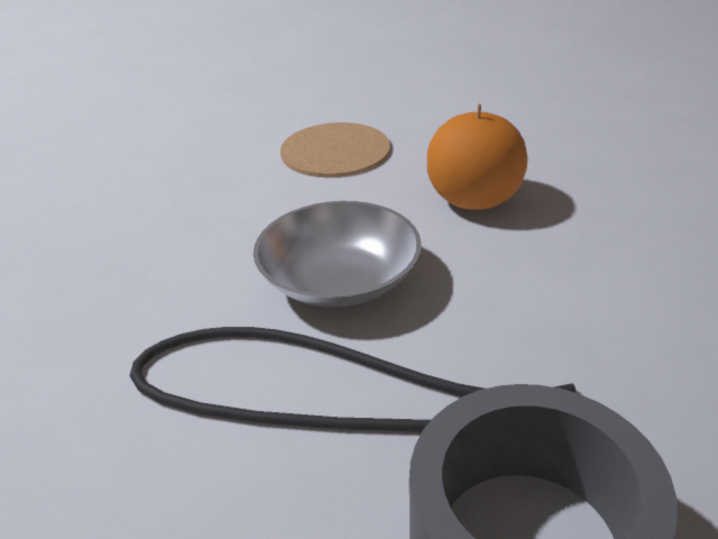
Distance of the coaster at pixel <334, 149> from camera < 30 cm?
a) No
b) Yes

a

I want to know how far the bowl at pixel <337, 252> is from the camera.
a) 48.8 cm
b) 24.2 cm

a

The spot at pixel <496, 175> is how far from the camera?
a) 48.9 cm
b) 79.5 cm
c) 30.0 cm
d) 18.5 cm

a

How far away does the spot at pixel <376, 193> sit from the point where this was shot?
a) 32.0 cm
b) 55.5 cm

b

